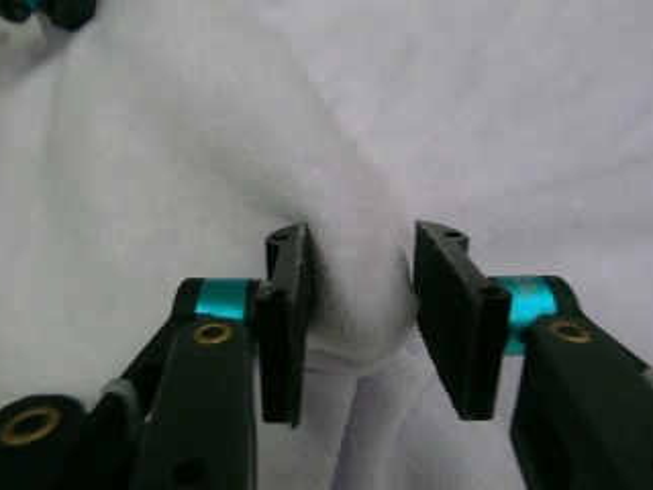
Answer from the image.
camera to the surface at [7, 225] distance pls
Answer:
7.5 in
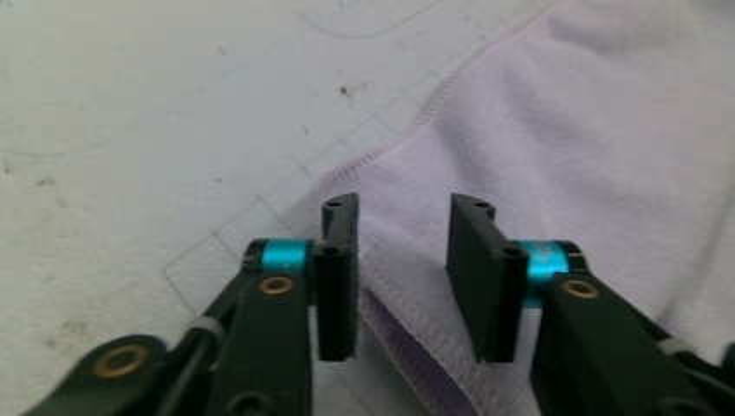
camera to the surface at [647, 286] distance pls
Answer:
5.0 in
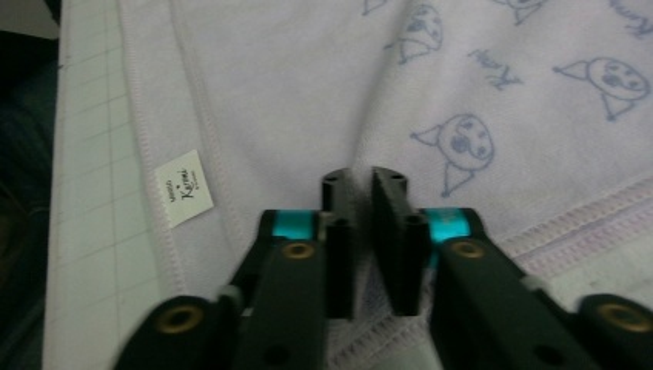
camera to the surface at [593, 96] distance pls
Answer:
4.3 in
